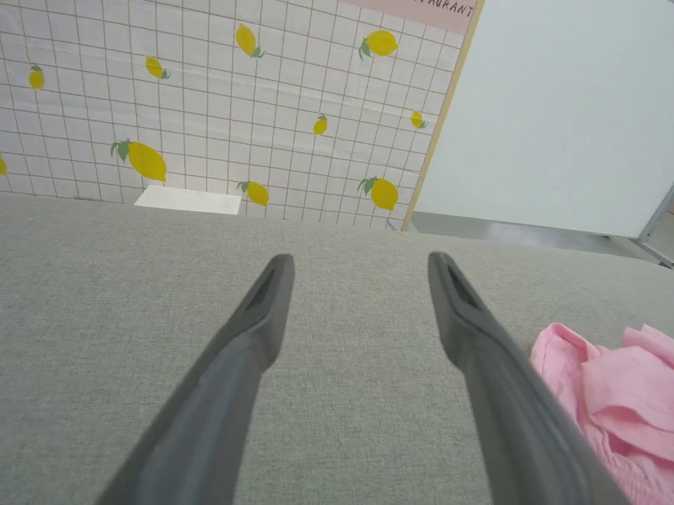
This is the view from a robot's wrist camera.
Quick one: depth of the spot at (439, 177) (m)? 1.109 m
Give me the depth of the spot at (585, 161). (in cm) 114.1 cm
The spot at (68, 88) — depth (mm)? 694 mm
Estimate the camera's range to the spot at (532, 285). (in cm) 37.4 cm
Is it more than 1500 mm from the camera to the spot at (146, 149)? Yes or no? no
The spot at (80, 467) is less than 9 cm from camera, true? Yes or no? no
